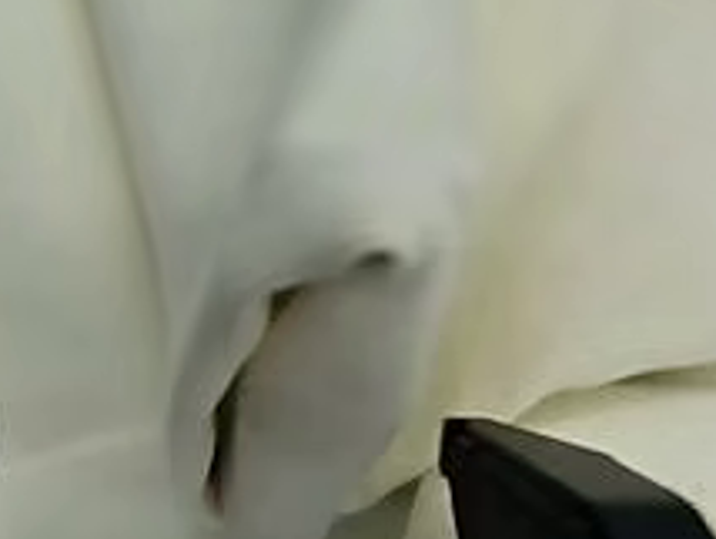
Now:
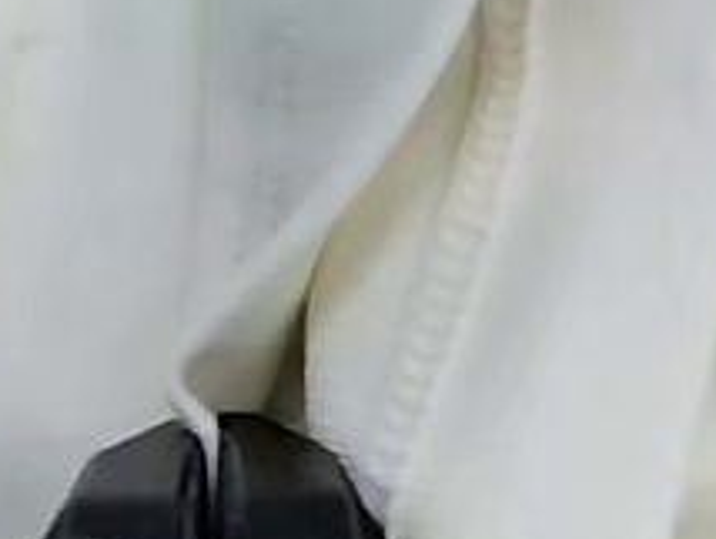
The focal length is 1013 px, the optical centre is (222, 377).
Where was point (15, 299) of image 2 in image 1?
out of view
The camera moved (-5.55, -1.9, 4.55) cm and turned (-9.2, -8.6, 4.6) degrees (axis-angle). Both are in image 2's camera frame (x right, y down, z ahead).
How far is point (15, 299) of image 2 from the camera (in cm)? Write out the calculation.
In image 1: out of view, so can't triangulate
Depth by eye ≈ 9.7 cm
